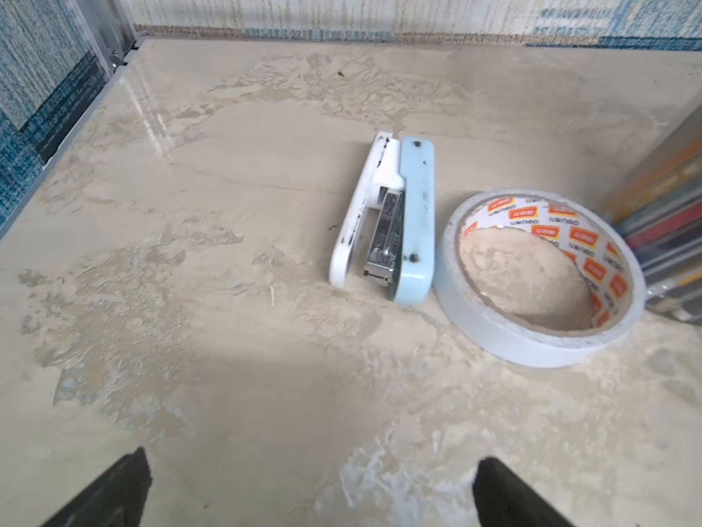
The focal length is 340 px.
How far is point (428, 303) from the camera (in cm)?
18.1
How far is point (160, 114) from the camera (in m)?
0.283
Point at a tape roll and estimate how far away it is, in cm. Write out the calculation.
Location: (536, 212)
Edge pixels: (500, 357), (577, 203)
Apparent size = √((577 − 500)² + (357 − 203)²) = 172 px
Real size ≈ 9.2 cm
Depth = focal length × real size / apparent size = 340 × 9.2 / 172 = 18.2 cm
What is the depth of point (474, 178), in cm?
22.8
